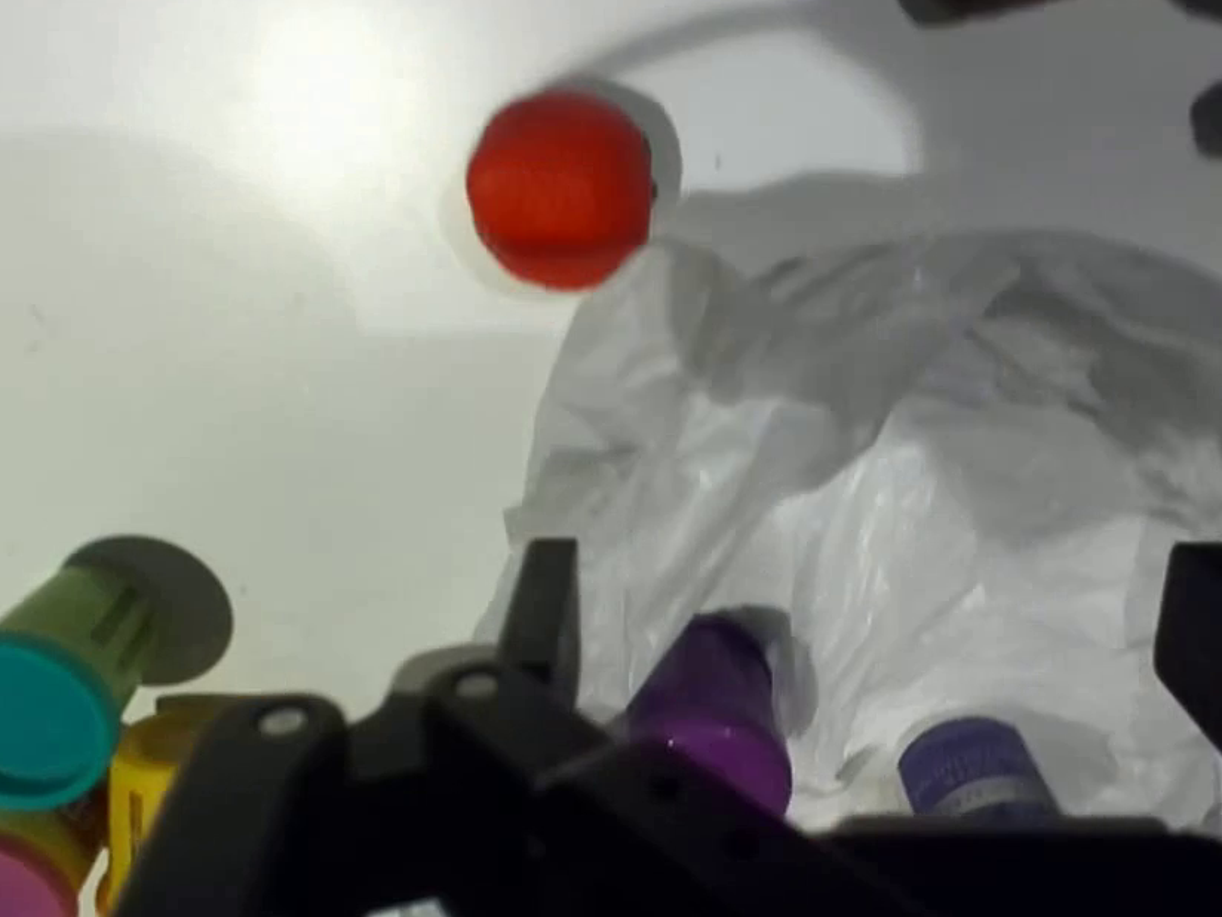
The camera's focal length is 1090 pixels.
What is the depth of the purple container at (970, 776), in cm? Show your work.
Actual size ≈ 4.2 cm
Edges: (899, 770), (1037, 770)
Apparent size = 1037 − 899 = 138 px
Depth = focal length × actual size ÷ apparent size = 1090 × 4.2 ÷ 138 = 33.2 cm
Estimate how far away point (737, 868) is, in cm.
8.2
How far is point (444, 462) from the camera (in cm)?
31.6
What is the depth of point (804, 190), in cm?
29.0
